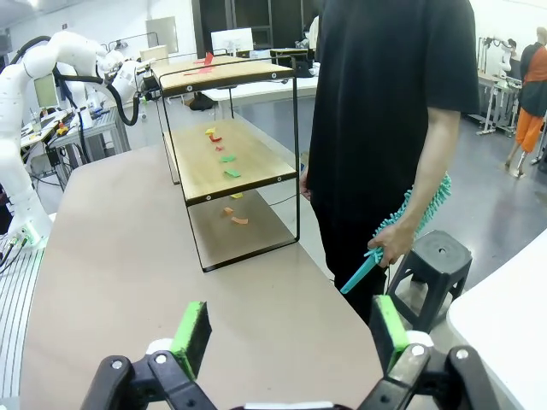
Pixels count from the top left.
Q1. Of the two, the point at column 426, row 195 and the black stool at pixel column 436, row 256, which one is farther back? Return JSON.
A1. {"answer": "black stool at pixel column 436, row 256"}

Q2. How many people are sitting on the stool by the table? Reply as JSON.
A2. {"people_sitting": 0, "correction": "Nobody is sitting on the stool; the person nearby is standing."}

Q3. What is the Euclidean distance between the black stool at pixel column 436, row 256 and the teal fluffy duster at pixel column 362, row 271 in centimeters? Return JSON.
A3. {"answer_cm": 69.3}

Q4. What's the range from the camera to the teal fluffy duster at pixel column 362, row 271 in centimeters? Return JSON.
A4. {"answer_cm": 68.7}

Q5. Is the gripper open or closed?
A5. It is open.

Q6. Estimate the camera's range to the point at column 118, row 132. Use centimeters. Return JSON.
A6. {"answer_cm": 218.9}

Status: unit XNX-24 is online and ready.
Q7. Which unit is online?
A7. The unit that is online is XNX-24.

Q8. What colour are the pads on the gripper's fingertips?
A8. Bright green

